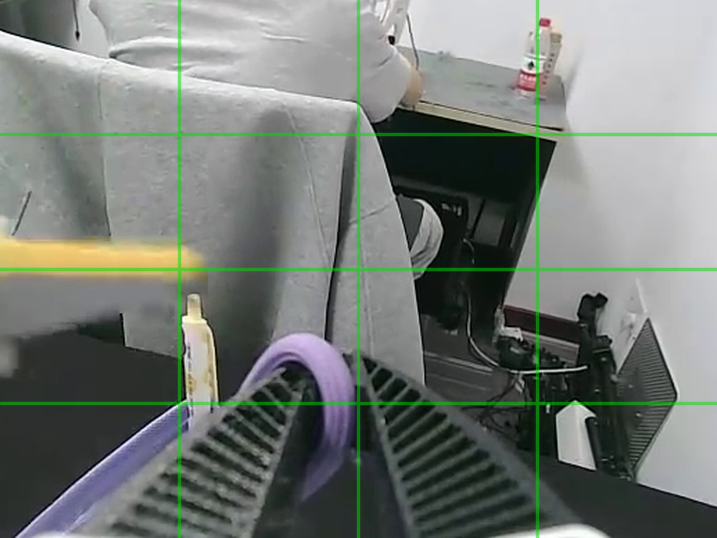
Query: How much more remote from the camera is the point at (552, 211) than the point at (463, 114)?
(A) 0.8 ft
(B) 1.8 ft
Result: A
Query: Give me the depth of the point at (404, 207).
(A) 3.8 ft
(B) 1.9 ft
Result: A
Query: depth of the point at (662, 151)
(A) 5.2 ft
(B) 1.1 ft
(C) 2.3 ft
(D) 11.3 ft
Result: A
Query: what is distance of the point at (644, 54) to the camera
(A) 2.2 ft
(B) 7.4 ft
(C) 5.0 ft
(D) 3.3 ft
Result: C
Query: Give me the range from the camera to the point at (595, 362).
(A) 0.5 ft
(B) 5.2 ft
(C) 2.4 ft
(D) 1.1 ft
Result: B
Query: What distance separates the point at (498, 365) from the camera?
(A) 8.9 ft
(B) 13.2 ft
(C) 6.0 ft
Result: C
